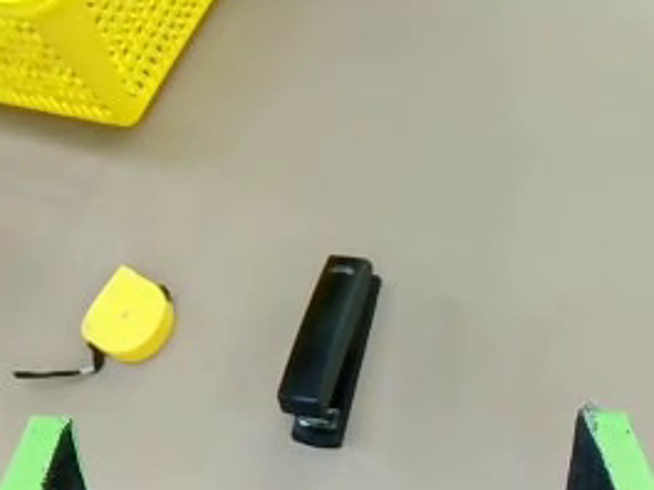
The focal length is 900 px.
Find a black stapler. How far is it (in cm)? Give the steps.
Location: (330, 345)
Endpoints: (305, 442), (349, 259)
Apparent size = √((349 - 305)² + (442 - 259)²) = 188 px
Real size ≈ 11.7 cm
Distance = focal length · real size / apparent size = 900 · 11.7 / 188 = 56.0 cm
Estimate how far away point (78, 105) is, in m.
0.72
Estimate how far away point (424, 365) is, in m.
0.55
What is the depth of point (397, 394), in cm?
54.7
